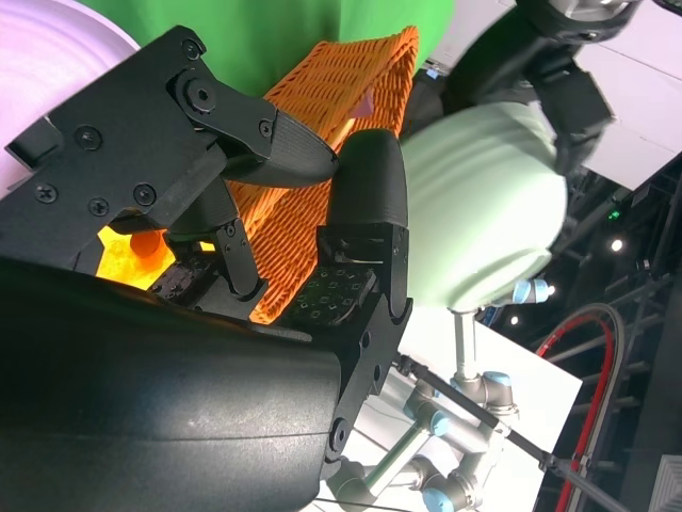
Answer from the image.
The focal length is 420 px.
Prompt: Distance of pixel <294, 56> from the lens?
a: 0.76 m
b: 0.40 m
Response: b

Prompt: In terms of depth, which comes first from the camera: pixel <622, 128> or pixel <582, 230>?
a: pixel <622, 128>
b: pixel <582, 230>
Response: a

Prompt: Determine the distance from pixel <660, 200> to pixel <618, 200>.
a: 0.23 m
b: 0.36 m
c: 0.15 m
Response: b

Prompt: the depth at pixel <664, 402>?
a: 2.90 m
b: 1.79 m
Response: a

Prompt: Between pixel <622, 128> and pixel <294, 56>, how far is it?
a: 0.72 m
b: 1.09 m
c: 2.51 m
d: 1.66 m
Response: c

